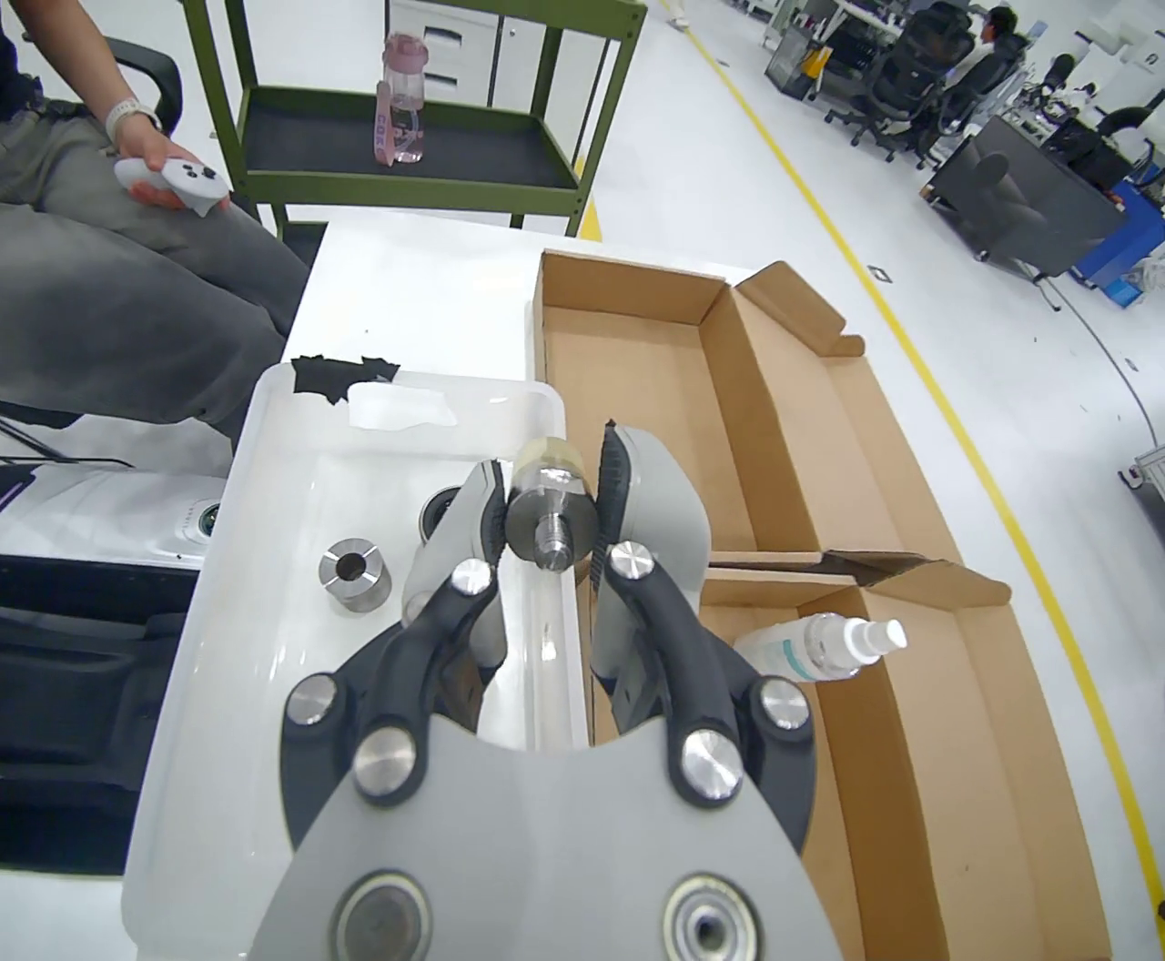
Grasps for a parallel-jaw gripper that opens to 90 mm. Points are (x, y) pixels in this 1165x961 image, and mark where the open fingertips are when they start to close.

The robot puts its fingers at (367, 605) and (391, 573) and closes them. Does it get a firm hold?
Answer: No

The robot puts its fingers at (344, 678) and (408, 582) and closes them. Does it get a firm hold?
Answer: No

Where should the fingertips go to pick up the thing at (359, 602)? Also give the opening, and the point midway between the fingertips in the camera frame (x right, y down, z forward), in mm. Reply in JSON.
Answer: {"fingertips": [[319, 608], [398, 551]], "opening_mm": 60, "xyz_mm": [-143, 80, 298]}

